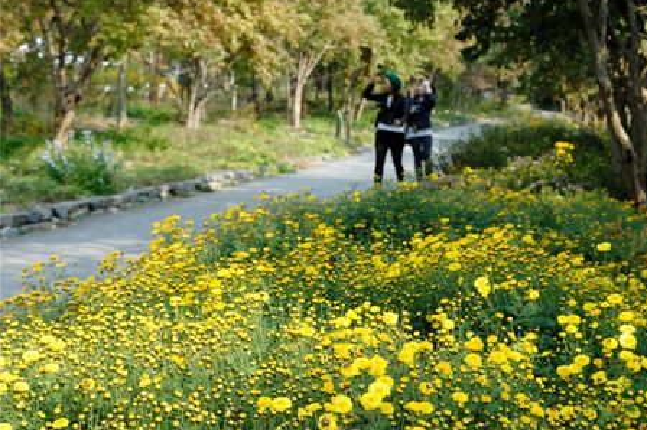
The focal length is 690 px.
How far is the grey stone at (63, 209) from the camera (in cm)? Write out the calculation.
Edge pixels: (51, 207), (73, 207)
Actual size ≈ 29.8 cm
Size in pixels = 73 - 51 = 22 px
Depth = focal length · actual size / size in pixels = 690 · 29.8 / 22 = 934.6 cm
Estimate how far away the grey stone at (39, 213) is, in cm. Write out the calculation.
Edge pixels: (27, 214), (52, 214)
Actual size ≈ 31.9 cm
Size in pixels = 52 - 27 = 25 px
Depth = focal length · actual size / size in pixels = 690 · 31.9 / 25 = 880.4 cm
